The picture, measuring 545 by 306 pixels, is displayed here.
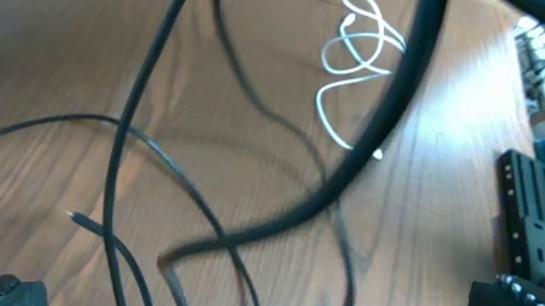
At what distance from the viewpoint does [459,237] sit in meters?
0.497

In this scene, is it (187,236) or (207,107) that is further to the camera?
(207,107)

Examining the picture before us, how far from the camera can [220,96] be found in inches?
18.62

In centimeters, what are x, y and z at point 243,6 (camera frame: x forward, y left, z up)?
(56.3, 3.6, 17.9)

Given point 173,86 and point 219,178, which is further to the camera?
point 173,86

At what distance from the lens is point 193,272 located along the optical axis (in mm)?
367

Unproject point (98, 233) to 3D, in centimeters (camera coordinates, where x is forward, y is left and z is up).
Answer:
(35.4, 13.3, -6.1)

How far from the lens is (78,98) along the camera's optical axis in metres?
0.409

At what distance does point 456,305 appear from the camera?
1.475ft

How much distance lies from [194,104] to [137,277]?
17.9cm

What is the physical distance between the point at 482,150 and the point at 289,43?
277mm

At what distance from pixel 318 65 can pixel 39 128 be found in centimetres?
31.5

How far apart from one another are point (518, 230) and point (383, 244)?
6.74 inches

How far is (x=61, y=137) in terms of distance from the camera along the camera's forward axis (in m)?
0.383

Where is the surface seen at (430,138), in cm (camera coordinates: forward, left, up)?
(56.4, -18.9, 1.7)

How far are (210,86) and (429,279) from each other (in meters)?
0.285

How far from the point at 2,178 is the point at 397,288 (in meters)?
0.347

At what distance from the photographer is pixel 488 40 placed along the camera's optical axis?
0.750 meters

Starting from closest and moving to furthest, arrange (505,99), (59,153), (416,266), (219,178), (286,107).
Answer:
1. (59,153)
2. (219,178)
3. (416,266)
4. (286,107)
5. (505,99)

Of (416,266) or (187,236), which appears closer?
(187,236)

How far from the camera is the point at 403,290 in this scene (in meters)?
0.435

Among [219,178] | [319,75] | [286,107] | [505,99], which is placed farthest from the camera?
[505,99]

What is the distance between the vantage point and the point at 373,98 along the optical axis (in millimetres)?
564
